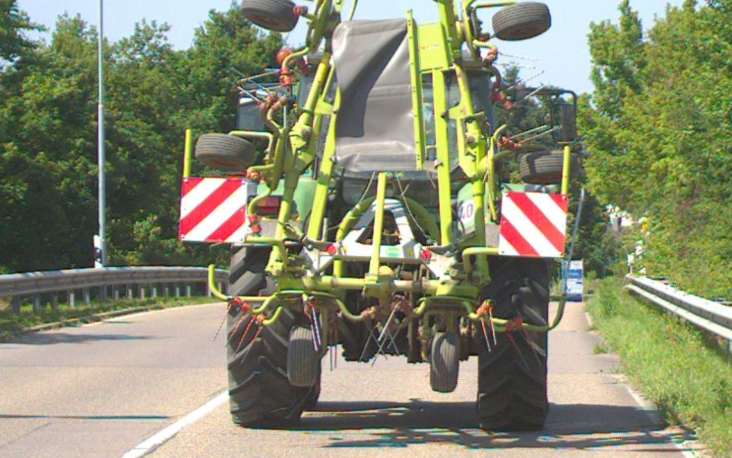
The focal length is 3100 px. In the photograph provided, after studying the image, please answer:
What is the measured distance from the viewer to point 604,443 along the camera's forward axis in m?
21.1

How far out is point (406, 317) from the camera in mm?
20541

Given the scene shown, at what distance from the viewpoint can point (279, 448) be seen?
2059 centimetres

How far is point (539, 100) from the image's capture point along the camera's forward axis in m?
23.6

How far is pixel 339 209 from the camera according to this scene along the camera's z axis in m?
20.3

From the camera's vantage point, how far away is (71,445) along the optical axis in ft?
66.7

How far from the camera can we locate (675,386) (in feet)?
90.4

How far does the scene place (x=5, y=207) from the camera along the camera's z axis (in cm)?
7769

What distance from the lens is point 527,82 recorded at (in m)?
20.6
